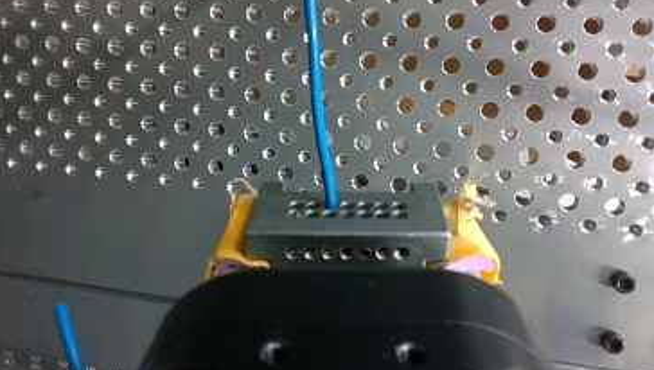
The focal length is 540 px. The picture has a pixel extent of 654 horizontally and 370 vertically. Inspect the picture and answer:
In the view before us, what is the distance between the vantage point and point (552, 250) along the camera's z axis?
0.833 feet

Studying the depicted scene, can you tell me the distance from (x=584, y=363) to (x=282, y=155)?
0.181m

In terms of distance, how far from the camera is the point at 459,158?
0.258m

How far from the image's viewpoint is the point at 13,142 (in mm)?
323

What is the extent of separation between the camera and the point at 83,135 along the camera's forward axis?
31.0 centimetres

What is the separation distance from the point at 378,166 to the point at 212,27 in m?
0.111

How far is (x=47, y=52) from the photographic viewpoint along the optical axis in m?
0.307

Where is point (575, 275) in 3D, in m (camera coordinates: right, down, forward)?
(0.118, 0.043, 0.253)

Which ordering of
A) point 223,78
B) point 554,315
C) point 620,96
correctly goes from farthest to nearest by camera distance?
point 223,78
point 554,315
point 620,96

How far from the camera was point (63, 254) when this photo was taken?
327 millimetres

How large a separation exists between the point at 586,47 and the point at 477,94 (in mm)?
51

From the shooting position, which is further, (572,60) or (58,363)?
(58,363)

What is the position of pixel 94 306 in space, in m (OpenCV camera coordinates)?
(-0.138, 0.072, 0.327)

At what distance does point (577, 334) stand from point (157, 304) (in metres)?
0.227

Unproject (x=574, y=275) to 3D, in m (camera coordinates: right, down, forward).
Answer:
(0.117, 0.043, 0.253)

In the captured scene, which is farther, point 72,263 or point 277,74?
point 72,263

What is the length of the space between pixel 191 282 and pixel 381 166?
0.129 meters

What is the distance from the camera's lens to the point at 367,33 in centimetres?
25.9

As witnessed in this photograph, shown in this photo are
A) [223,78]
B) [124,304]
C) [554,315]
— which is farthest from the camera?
[124,304]

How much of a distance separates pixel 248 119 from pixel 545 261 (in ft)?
0.538

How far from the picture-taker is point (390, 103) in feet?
0.860

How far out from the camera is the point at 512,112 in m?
0.248

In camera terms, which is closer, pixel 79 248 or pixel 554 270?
pixel 554 270
